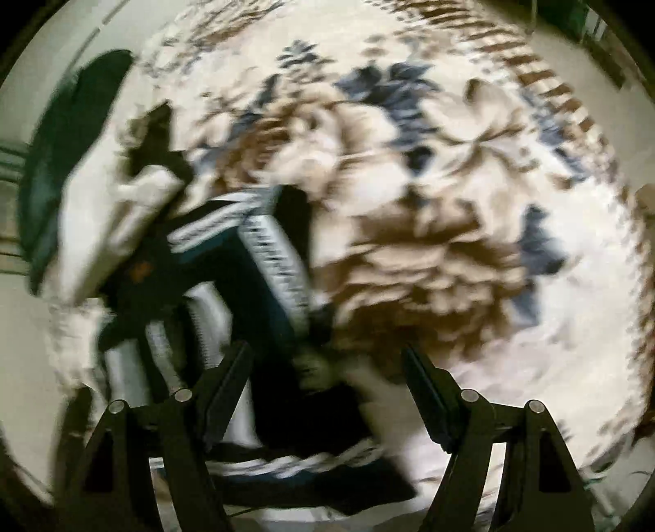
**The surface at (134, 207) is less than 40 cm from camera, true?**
yes

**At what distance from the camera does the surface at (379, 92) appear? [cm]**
21.4 cm

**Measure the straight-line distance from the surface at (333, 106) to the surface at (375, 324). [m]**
0.230 m

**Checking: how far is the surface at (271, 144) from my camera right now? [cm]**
25.2 cm

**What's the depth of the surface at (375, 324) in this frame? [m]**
0.209 m

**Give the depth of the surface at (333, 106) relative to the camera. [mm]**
230 mm

